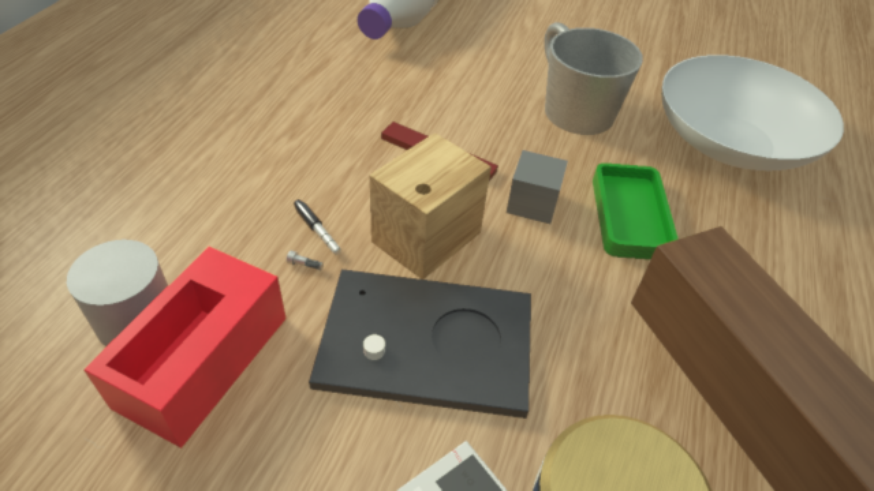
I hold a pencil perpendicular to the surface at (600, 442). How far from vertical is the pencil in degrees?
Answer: 0
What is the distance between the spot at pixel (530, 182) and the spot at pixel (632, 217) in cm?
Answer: 8.8
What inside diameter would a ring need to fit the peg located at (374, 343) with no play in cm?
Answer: 1.2
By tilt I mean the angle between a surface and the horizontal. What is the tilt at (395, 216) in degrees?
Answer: 90
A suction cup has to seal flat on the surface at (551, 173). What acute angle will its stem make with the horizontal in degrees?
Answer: 90
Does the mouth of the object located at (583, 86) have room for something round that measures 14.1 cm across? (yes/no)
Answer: no
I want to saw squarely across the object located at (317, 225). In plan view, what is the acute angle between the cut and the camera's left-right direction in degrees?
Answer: 40
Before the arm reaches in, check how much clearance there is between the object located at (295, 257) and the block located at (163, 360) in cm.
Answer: 3.6
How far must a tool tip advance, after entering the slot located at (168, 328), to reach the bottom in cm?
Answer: 3.1
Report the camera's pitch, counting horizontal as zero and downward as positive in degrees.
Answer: 48
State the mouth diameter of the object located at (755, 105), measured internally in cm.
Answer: 14.2
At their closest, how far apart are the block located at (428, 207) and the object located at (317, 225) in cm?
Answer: 2.3
